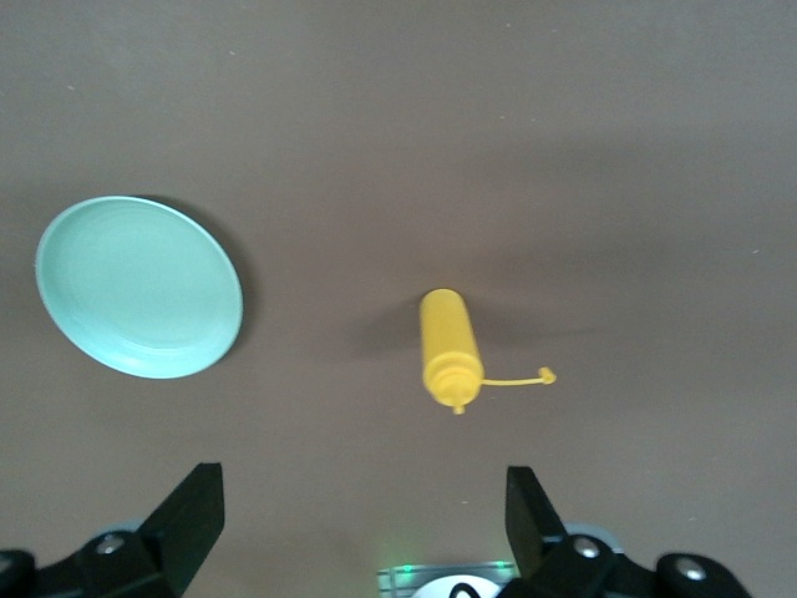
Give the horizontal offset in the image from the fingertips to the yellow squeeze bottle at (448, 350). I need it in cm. right by 5.1 cm
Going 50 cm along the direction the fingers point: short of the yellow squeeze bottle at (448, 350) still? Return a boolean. false
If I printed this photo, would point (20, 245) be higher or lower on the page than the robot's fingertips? higher
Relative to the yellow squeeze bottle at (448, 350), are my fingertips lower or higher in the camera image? lower
